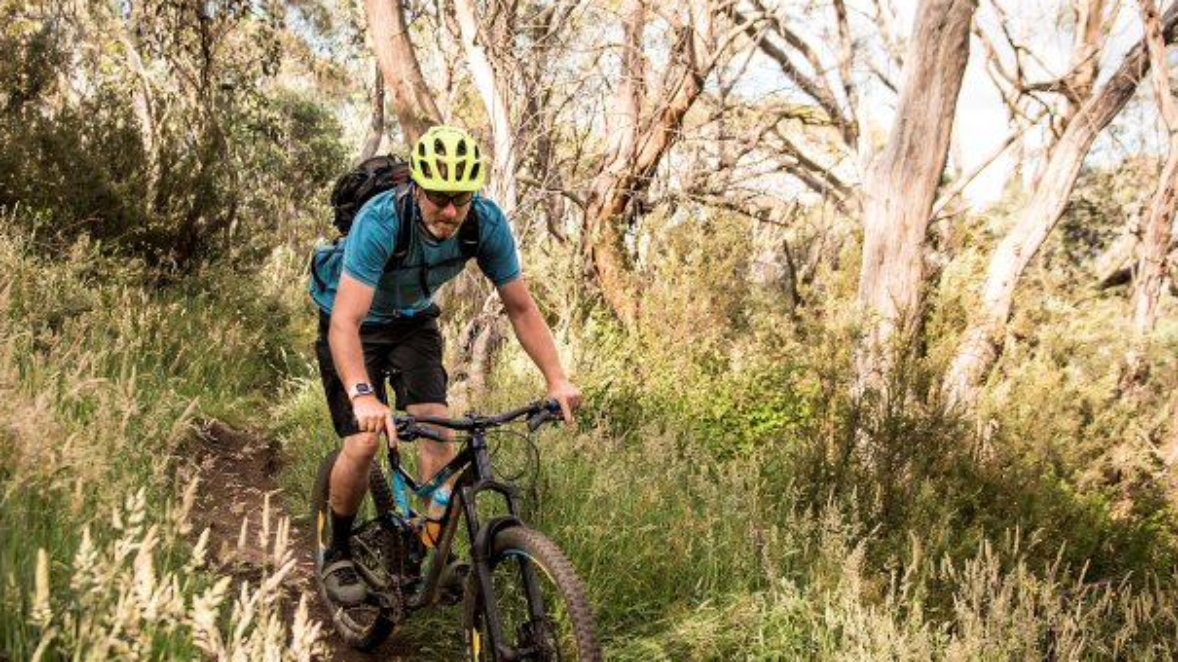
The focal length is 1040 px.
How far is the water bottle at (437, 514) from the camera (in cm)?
478.1
